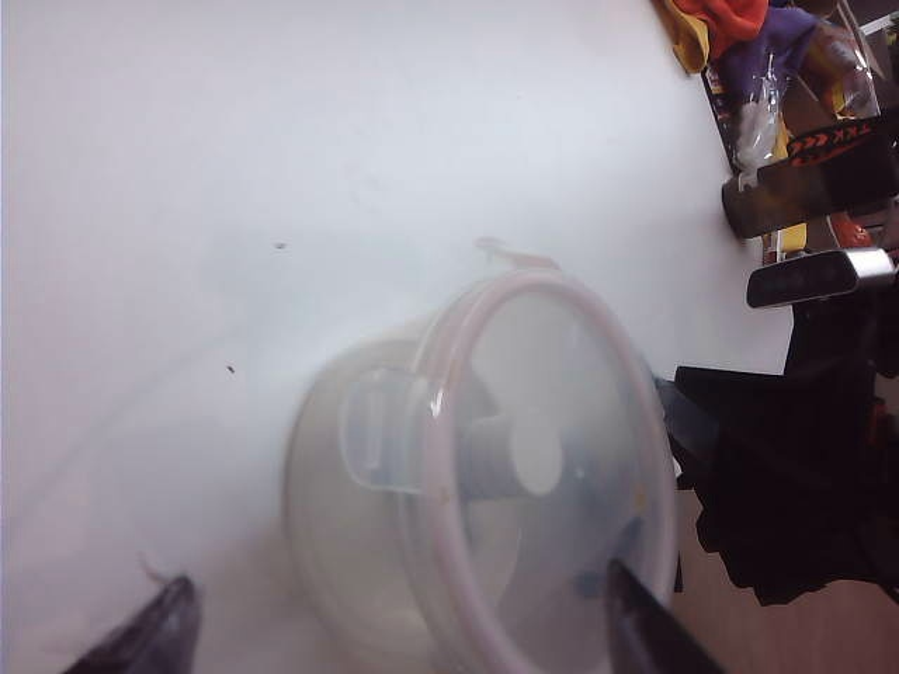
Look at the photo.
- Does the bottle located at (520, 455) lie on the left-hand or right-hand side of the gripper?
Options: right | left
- right
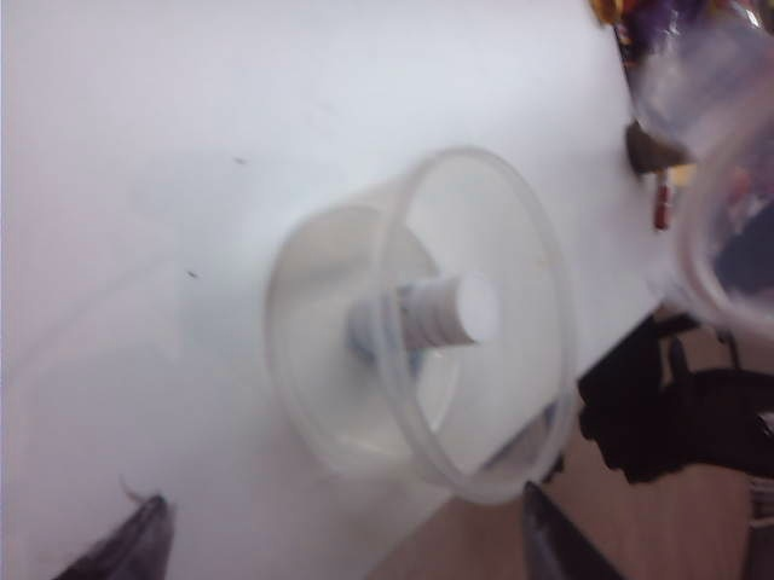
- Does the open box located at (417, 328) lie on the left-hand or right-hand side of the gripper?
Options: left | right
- right
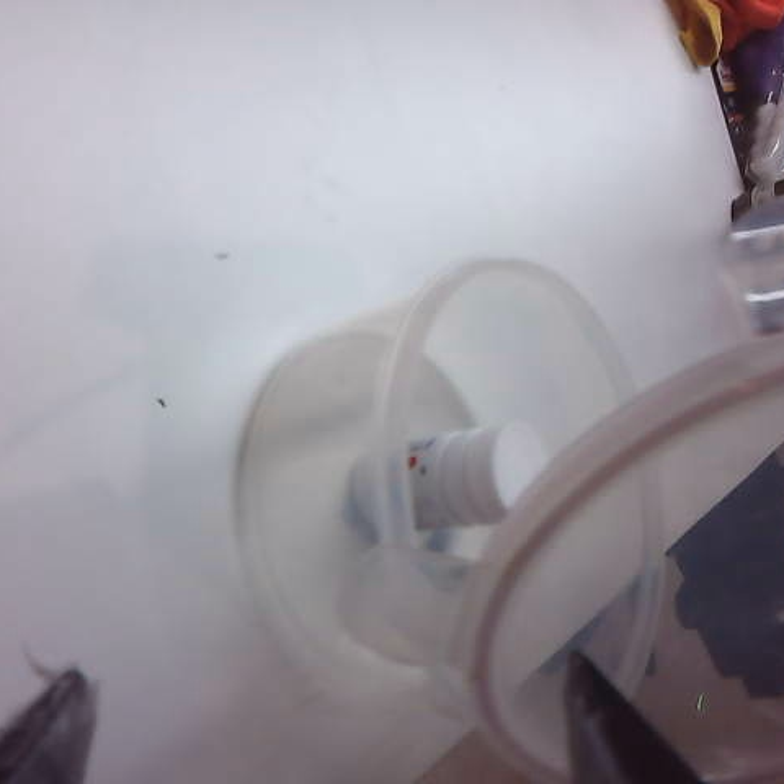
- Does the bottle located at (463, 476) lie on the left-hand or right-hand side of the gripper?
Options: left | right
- right
